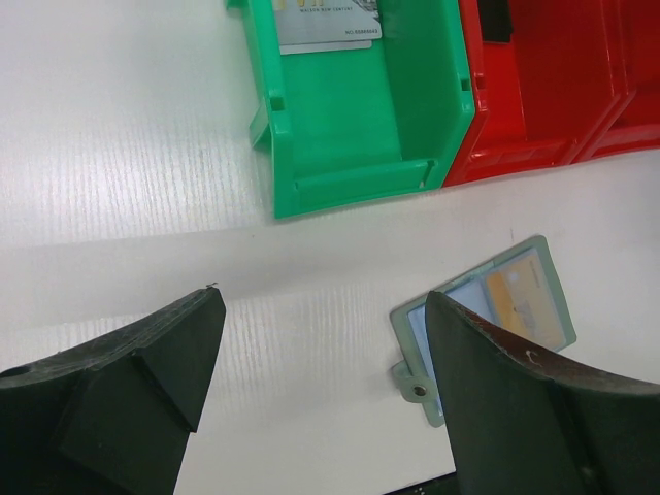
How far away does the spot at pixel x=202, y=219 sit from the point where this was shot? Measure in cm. 26.3
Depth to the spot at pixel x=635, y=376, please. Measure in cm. 39.5
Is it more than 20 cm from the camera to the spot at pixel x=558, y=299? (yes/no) yes
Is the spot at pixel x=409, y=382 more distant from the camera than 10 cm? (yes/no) yes
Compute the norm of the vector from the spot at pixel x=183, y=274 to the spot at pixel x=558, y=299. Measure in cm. 31.3
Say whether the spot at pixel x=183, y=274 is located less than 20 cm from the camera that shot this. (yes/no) no
